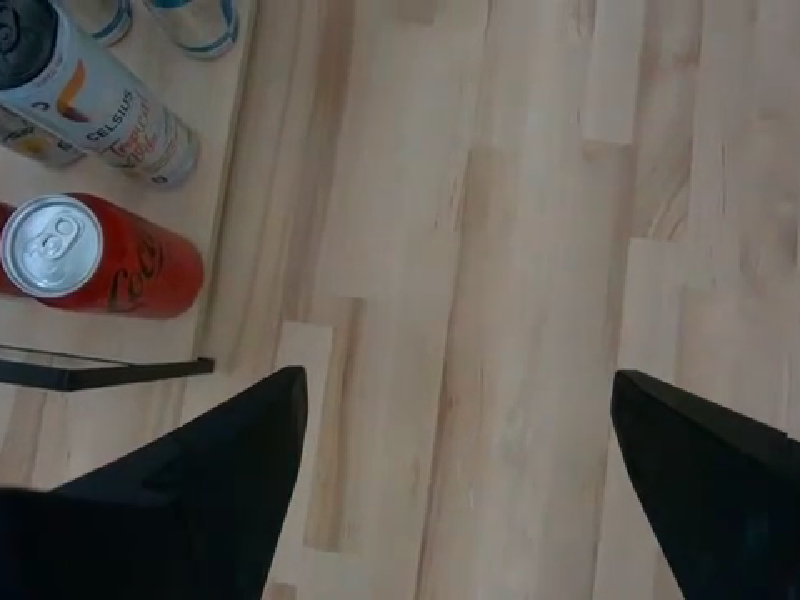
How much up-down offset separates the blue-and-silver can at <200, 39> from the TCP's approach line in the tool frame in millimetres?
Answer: up 104
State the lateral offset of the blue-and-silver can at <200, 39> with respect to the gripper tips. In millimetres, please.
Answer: left 174
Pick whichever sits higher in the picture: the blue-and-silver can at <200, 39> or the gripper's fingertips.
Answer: the blue-and-silver can at <200, 39>
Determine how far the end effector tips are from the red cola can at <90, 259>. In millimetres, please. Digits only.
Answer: 247
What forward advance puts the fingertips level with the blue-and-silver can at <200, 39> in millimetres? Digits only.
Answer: 334
